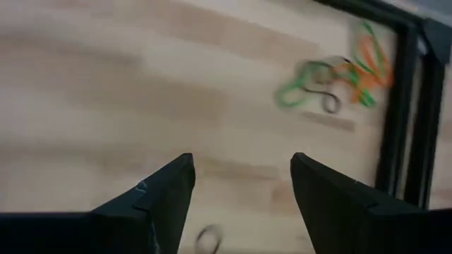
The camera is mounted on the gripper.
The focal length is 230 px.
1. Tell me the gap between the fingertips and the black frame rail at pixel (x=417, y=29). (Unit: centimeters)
35.5 centimeters
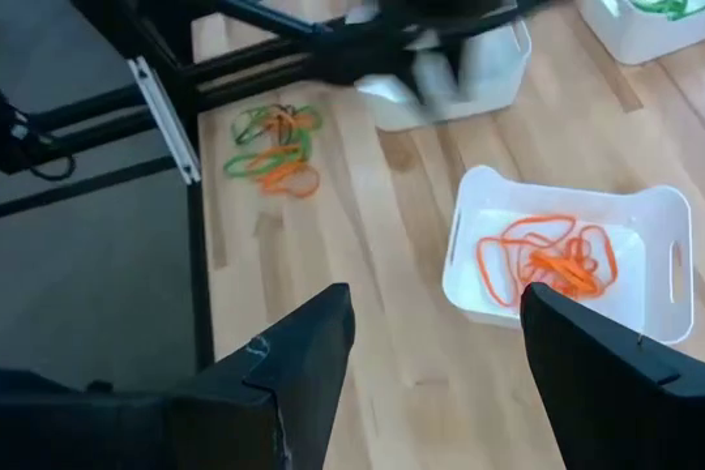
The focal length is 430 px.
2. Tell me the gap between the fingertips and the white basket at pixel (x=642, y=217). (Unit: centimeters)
37.7 centimeters
